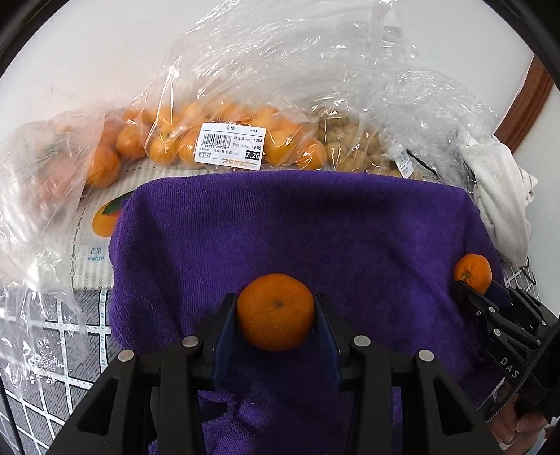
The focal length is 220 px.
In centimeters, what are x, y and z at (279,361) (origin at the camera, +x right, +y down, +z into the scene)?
(0.0, 7.7, 11.1)

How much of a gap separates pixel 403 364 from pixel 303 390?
6.9 cm

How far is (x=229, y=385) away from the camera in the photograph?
97mm

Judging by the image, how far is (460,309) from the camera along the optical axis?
0.143 metres

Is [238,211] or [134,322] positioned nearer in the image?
[134,322]

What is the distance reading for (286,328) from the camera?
9.5 cm

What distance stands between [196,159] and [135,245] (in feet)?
0.315

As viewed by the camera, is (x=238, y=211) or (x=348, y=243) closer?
(x=238, y=211)

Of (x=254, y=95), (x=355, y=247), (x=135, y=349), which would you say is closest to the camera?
(x=135, y=349)

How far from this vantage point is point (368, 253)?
0.532 ft

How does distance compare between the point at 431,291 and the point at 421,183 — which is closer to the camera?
the point at 431,291

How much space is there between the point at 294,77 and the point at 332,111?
0.055m

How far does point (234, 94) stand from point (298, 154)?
0.086 m

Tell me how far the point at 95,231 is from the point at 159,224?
2.95 inches

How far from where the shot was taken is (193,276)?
12.8cm

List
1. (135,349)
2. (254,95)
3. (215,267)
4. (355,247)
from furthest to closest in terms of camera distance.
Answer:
1. (254,95)
2. (355,247)
3. (215,267)
4. (135,349)

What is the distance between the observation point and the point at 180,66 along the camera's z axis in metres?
0.147

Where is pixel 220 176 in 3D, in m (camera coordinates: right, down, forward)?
(-0.037, -0.032, 0.133)

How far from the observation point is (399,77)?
0.631 feet

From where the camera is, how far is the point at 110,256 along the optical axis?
0.110m

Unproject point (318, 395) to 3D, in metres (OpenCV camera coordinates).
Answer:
(0.024, 0.099, 0.102)

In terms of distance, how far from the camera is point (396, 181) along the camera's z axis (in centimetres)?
16.7
